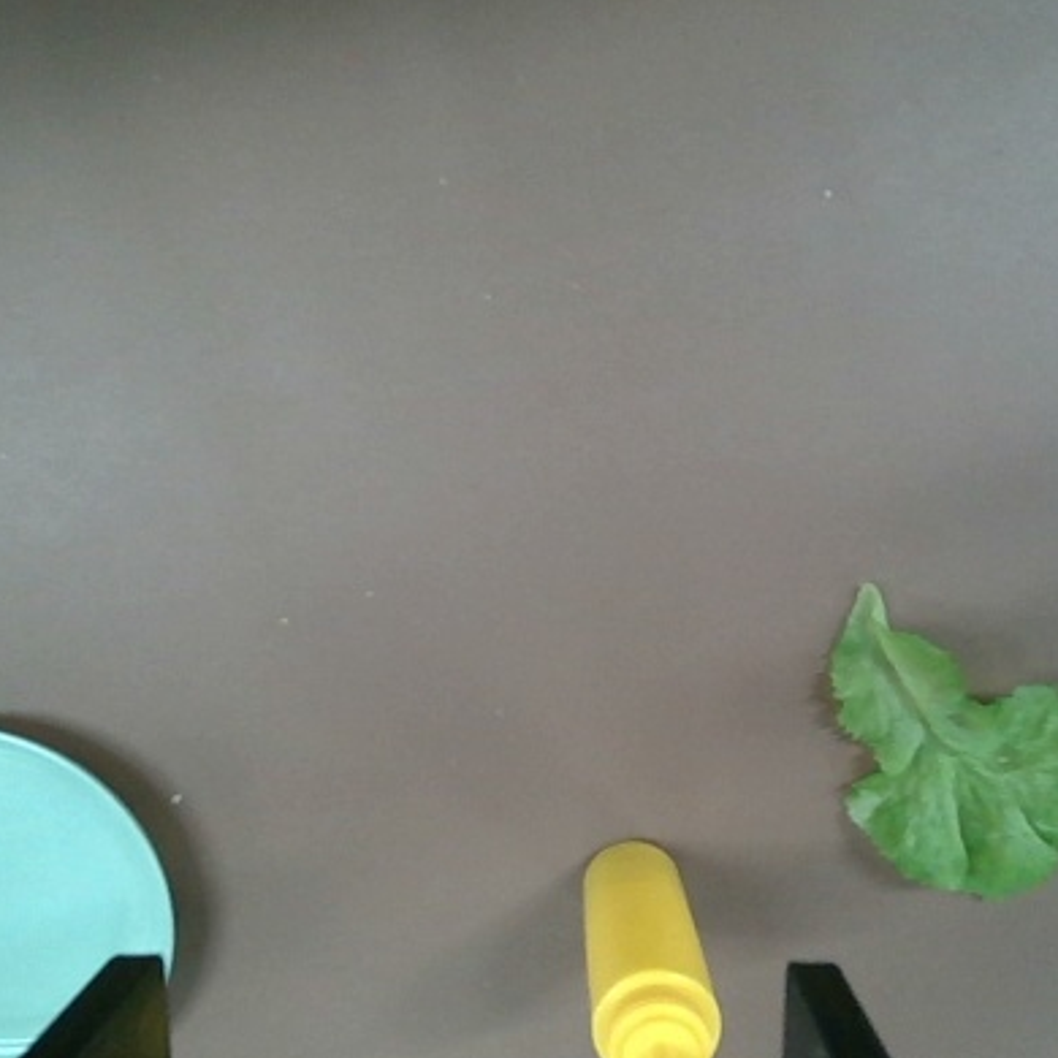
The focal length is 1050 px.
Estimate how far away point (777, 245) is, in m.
0.470
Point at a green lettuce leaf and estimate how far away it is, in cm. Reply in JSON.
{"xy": [977, 796], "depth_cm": 50.4}
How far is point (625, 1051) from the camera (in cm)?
37.8
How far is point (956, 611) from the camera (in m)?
0.499
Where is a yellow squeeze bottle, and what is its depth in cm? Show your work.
Position in the image: (652, 1005)
Edges: (595, 1037), (720, 1027)
Size in pixels = sqrt((720 - 595)^2 + (1037 - 1027)^2) = 125 px
Physical size ≈ 4.6 cm
Depth = focal length * physical size / size in pixels = 1050 * 4.6 / 125 = 38.6 cm
